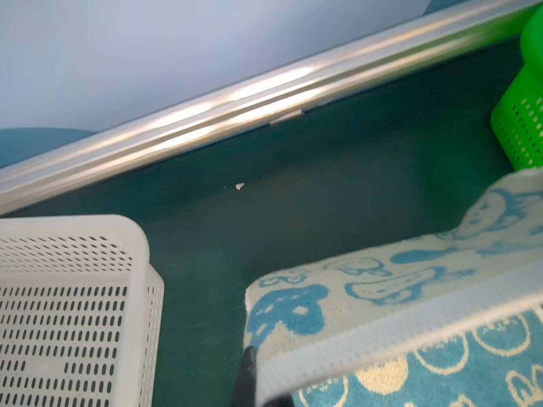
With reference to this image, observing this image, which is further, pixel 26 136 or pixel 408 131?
pixel 408 131

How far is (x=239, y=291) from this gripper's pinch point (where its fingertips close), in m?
0.170

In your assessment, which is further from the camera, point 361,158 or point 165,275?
point 361,158

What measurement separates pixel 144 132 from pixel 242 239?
154mm

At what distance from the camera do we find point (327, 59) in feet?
0.813

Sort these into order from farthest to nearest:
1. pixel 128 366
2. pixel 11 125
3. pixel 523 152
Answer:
pixel 523 152 → pixel 11 125 → pixel 128 366

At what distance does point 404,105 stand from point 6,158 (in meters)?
0.489

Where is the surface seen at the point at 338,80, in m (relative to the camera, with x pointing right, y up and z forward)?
(0.065, 0.114, 0.241)

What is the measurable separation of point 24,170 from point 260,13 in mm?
289

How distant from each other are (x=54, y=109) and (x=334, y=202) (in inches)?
12.27

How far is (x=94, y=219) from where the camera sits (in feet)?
0.601

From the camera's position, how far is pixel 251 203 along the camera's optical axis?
0.950 ft

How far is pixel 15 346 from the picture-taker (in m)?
0.239

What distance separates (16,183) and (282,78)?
307mm

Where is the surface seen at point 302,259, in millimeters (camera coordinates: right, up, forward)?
(34, -62, 261)

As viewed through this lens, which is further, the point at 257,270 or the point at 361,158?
the point at 361,158

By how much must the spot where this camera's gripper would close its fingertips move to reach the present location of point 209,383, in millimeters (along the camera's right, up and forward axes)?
(-59, -118, 132)

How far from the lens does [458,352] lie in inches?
7.91

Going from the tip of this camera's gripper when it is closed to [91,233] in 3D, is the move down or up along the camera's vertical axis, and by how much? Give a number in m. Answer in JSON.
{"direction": "up", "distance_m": 0.033}

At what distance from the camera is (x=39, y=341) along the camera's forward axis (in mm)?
238

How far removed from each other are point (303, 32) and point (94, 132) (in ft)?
0.815

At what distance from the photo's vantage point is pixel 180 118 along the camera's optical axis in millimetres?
239

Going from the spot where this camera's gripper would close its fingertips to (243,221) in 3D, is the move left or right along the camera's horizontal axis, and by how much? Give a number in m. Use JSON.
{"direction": "left", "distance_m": 0.029}

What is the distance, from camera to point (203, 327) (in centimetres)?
24.2

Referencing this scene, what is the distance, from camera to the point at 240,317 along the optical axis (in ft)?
0.799

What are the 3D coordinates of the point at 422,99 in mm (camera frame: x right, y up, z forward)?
(197, 126, 322)

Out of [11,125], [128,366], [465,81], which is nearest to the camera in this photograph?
[128,366]
